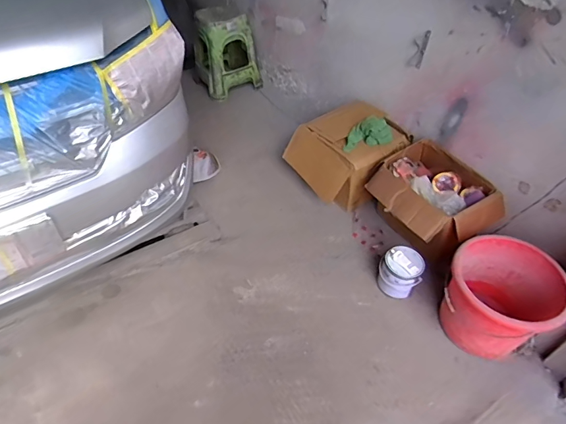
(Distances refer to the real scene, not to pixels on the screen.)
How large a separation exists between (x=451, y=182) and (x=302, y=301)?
82.2 centimetres

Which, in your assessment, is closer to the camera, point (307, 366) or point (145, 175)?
point (145, 175)

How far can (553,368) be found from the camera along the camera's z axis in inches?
59.72

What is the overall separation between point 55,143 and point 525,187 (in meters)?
1.713

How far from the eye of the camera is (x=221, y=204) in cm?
213.8

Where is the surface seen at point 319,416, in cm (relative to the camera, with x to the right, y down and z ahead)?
(12.4, 69.5, 137.0)

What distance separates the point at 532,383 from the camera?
1515 millimetres

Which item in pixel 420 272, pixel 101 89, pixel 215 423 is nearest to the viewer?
pixel 101 89

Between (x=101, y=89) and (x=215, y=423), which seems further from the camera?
(x=215, y=423)

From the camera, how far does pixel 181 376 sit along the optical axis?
1.401 metres

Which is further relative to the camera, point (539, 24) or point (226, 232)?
point (226, 232)

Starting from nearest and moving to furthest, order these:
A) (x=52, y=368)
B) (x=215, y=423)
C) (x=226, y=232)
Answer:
(x=215, y=423), (x=52, y=368), (x=226, y=232)

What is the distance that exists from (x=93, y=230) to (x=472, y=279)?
4.903ft

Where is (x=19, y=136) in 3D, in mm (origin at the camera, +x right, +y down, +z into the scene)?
(-670, -192, 999)

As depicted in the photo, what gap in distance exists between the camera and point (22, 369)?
56.18 inches

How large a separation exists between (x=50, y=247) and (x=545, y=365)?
177.7 centimetres

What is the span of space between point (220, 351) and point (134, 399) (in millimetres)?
332

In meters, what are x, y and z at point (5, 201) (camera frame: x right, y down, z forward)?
(-0.751, -0.029, 1.063)

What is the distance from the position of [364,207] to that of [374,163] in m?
0.238

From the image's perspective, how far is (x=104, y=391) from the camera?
53.68 inches

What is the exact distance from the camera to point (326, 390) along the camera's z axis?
4.713ft

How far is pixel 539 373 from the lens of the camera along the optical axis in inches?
60.58

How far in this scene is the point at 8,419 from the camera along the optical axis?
1.311 meters
